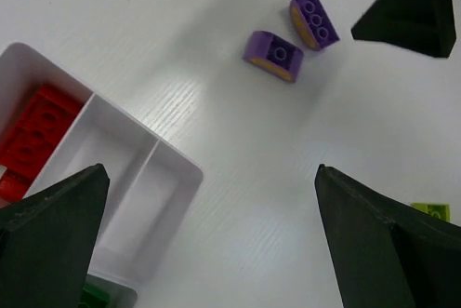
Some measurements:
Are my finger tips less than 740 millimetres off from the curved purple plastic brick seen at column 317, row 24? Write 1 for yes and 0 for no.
1
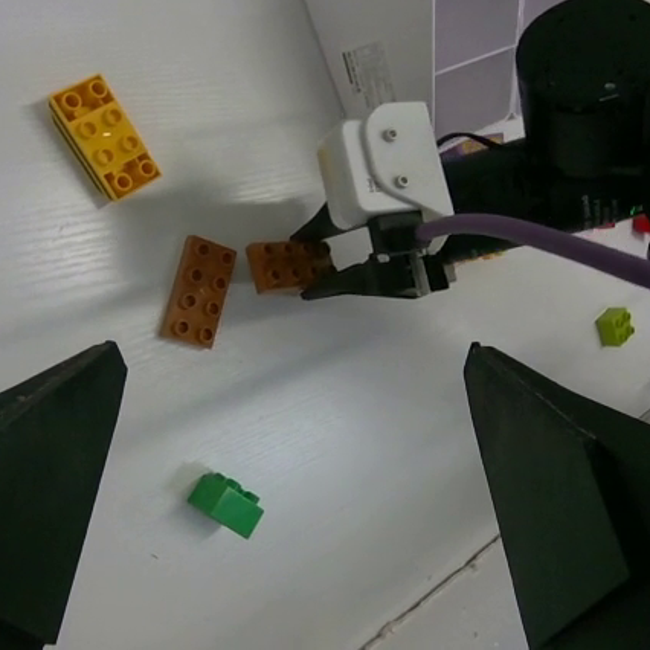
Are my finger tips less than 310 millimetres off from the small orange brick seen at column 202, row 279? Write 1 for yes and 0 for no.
1
